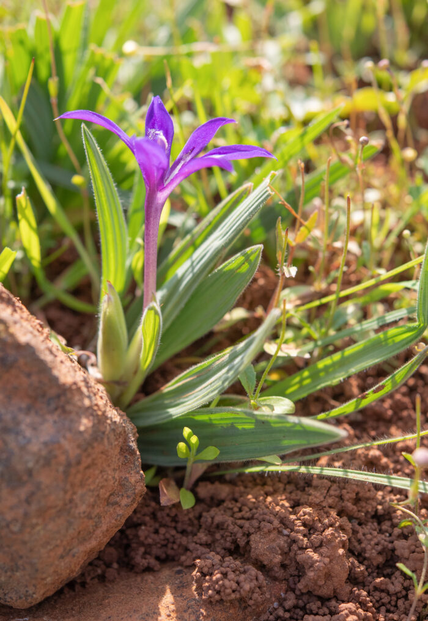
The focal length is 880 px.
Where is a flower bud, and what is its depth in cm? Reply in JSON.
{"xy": [112, 336], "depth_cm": 28.2}
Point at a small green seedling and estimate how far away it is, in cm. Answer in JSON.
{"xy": [190, 467], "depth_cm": 28.0}
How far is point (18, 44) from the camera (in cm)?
35.6
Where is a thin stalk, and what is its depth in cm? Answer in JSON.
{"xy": [341, 268], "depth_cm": 28.9}
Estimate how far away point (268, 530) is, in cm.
27.0
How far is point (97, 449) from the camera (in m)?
0.241
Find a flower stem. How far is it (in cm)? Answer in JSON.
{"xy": [150, 246], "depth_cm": 27.3}
